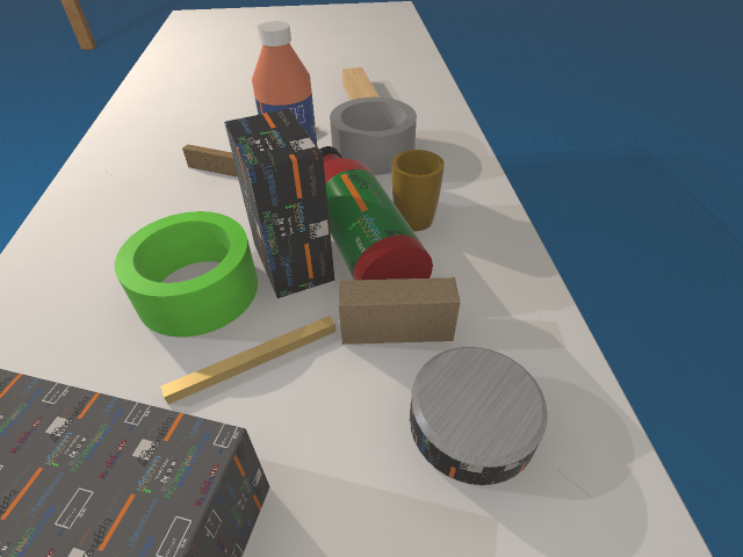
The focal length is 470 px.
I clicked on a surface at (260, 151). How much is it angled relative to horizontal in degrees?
0
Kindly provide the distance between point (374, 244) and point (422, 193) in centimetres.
9.7
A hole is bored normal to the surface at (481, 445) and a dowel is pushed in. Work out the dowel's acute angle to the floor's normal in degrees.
0
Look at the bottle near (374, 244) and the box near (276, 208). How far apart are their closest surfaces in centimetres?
0.8
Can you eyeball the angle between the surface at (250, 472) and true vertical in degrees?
0
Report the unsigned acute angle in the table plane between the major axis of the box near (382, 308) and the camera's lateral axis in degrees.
2
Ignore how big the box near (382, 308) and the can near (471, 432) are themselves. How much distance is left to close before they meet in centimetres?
2.8
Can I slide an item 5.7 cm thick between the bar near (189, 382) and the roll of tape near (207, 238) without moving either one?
No
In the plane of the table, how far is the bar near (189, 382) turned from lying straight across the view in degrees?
29
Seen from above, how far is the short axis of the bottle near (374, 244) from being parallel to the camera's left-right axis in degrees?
20
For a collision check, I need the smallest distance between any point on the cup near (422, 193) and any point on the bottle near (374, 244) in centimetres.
0.8
